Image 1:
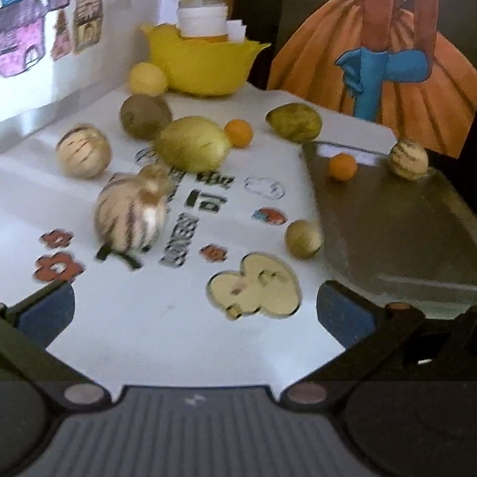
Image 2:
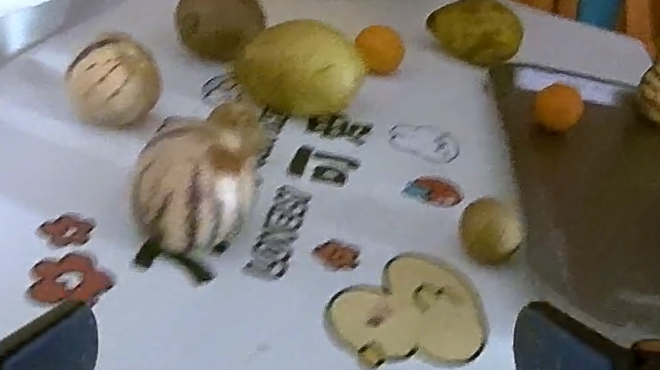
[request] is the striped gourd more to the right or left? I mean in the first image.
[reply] Left.
